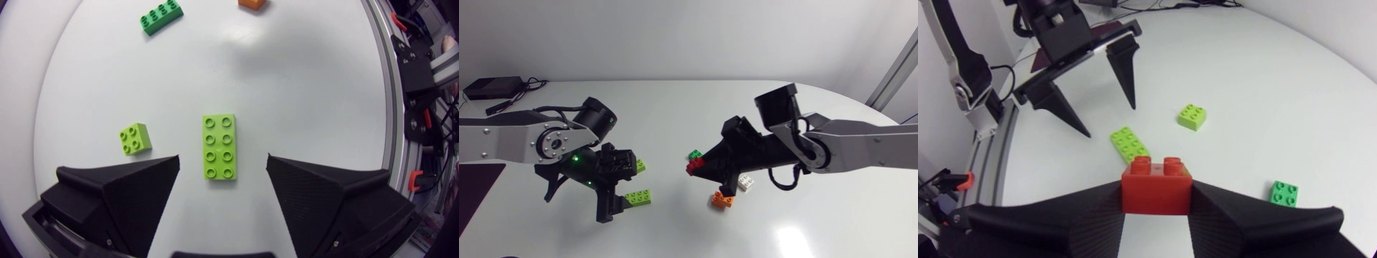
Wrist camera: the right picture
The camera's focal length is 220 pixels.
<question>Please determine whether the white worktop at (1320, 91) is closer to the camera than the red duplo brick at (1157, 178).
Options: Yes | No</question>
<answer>No</answer>
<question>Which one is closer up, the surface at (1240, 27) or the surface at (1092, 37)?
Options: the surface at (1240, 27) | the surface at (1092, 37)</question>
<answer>the surface at (1092, 37)</answer>
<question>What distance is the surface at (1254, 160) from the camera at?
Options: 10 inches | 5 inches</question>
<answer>10 inches</answer>
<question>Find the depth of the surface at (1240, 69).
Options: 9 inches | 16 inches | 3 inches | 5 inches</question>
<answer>16 inches</answer>
